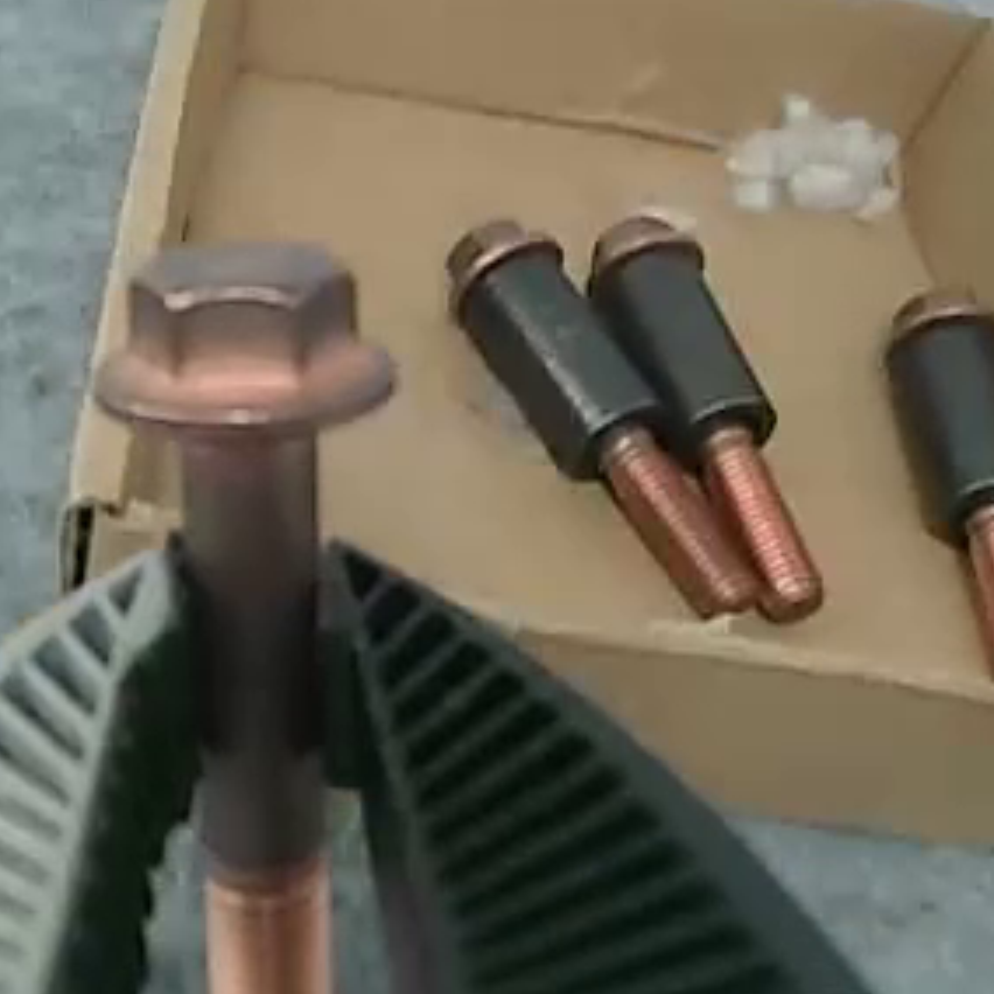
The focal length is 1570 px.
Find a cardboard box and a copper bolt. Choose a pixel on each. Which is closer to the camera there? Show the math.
Cardboard box: at (383, 75), depth ≈ 30.6 cm
Copper bolt: at (656, 495), depth ≈ 23.4 cm
Compare the depths: 23.4 < 30.6
Closer: copper bolt
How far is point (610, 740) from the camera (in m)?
0.099
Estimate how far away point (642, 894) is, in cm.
8.7
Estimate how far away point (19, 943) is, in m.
0.085
